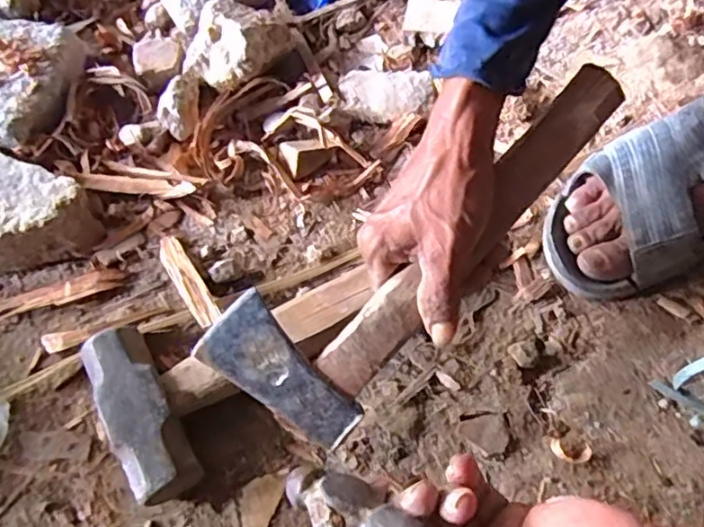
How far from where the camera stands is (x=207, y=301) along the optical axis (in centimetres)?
46.2

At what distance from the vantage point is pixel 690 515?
15.30 inches

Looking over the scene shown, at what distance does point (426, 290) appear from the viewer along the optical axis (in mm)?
366

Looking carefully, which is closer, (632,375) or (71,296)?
(632,375)

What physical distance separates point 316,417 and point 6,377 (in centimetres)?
25.8

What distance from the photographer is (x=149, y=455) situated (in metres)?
0.39

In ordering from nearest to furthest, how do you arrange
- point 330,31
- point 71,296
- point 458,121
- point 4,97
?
point 458,121 → point 71,296 → point 4,97 → point 330,31

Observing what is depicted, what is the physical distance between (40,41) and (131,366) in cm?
35.8

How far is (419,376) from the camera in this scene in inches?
17.62

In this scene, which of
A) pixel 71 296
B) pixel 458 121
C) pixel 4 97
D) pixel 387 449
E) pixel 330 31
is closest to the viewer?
pixel 458 121

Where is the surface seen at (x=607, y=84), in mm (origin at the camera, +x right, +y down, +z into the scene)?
(159, -112, 385)

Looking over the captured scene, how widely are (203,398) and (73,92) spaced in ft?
1.11

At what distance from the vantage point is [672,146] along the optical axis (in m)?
0.46

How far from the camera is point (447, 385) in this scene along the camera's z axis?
1.450ft

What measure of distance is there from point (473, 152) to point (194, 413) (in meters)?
0.26

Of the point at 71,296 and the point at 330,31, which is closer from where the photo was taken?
the point at 71,296

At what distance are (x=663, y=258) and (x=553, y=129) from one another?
0.470ft

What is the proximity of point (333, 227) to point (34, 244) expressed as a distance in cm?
24.1

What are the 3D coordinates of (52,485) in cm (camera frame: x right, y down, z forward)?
(-20.8, 15.4, 43.1)

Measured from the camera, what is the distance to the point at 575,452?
41.3cm

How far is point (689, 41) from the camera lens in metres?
0.55

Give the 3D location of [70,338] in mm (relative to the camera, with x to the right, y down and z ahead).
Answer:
(-213, 57, 468)

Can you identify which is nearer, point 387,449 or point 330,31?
point 387,449
